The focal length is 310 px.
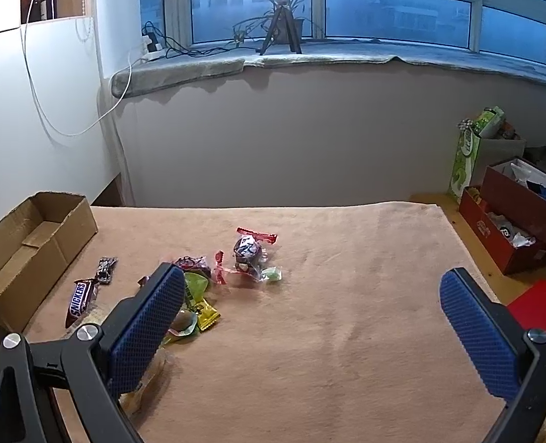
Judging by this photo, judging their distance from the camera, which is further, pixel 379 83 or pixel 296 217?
pixel 379 83

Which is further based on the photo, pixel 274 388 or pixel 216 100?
pixel 216 100

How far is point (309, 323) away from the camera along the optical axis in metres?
0.319

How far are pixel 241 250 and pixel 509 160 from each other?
33.32 inches

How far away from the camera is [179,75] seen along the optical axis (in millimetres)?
772

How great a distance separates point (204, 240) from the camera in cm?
44.5

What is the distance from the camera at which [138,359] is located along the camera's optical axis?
8.0 centimetres

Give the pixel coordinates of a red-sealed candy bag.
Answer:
[250, 250]

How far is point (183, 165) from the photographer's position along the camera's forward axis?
93.2 centimetres

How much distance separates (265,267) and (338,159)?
0.582 meters

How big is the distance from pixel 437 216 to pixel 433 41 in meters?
1.389

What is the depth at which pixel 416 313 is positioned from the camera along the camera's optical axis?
0.307 metres

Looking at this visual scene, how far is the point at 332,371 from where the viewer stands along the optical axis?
268 mm

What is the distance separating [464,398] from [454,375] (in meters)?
0.028

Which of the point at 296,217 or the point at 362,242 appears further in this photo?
the point at 296,217

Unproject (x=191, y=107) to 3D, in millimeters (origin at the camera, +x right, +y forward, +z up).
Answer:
(-239, 826, 317)

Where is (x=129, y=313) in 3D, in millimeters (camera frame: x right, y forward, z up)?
(-44, 84, -29)

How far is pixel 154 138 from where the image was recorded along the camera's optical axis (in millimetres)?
887
